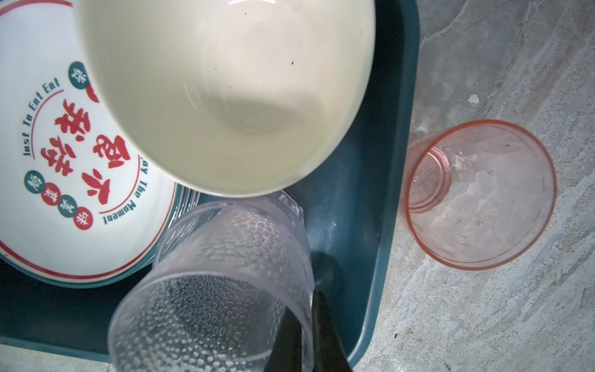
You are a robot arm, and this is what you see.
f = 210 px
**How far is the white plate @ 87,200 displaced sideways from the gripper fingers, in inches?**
Maybe 7in to the left.

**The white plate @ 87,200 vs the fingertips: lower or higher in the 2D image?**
The white plate @ 87,200 is higher in the 2D image.

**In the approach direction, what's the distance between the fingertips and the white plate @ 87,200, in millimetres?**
About 89mm, forward only.

